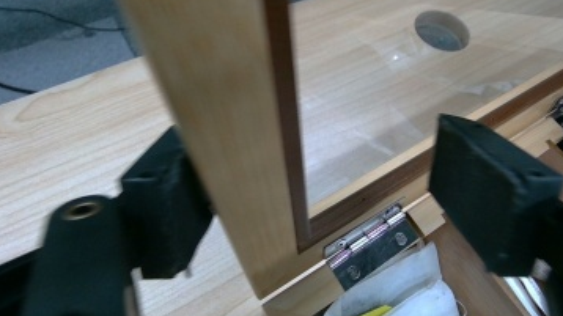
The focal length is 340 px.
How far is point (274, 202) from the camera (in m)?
0.09
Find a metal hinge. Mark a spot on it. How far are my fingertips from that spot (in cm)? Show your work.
Where the fingertips would meet: at (332, 152), depth ≈ 11.2 cm
Metal hinge: at (360, 252), depth ≈ 12.9 cm
Ahead = object depth - fingertip depth = 12.9 - 11.2 = 1.7 cm
Right of the fingertips ≈ 1.2 cm
Down from the fingertips ≈ 3.8 cm
Total distance = √(ahead² + right² + down²) = √(1.7² + 1.2² + 3.8²) = 4.3 cm
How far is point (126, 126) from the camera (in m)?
0.23
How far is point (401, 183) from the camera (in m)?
0.13
